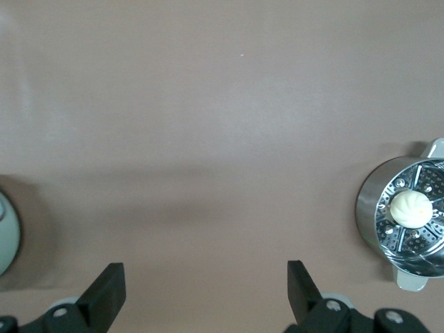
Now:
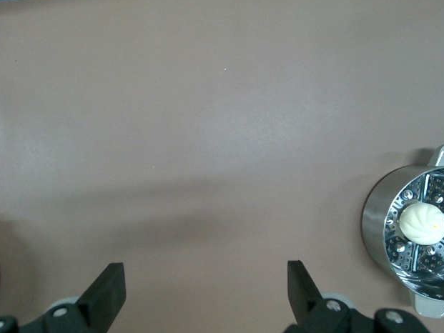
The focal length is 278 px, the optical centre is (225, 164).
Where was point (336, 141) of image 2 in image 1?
[339, 129]
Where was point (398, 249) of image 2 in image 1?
[387, 231]
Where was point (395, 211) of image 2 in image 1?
[387, 196]
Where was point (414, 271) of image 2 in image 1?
[399, 251]
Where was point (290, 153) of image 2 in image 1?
[296, 138]
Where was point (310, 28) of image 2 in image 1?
[324, 21]
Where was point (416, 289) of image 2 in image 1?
[399, 266]
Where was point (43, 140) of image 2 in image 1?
[67, 111]
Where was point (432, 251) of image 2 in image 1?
[417, 235]
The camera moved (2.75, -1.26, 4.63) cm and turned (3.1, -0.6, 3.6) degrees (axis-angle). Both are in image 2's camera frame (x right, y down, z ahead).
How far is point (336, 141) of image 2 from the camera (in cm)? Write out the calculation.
In image 1: (339, 129)
Lens distortion: small
Without the rotation = (339, 129) rotated by (-3.1, 0.6, -3.6) degrees = (340, 137)
Disparity in x = 340 − 336 = 4 px, too small to triangulate
Depth by eye ≈ 53.8 cm
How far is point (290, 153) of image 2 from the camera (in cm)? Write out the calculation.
In image 1: (296, 138)
Lens distortion: small
Without the rotation = (296, 138) rotated by (-3.1, 0.6, -3.6) degrees = (298, 149)
Disparity in x = 298 − 290 = 8 px, too small to triangulate
Depth by eye ≈ 53.9 cm
